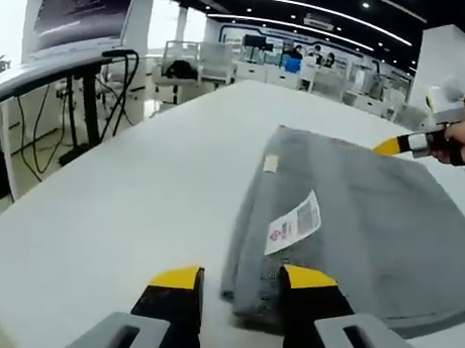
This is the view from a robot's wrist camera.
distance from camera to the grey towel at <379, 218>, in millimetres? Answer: roughly 206 mm
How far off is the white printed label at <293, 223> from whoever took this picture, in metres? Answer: roughly 0.146 m
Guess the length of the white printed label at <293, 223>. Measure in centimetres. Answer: roughly 4.7 cm
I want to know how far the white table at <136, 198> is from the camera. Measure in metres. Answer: roughly 0.173 m
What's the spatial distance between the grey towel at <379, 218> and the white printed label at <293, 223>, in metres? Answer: roughly 0.130 m
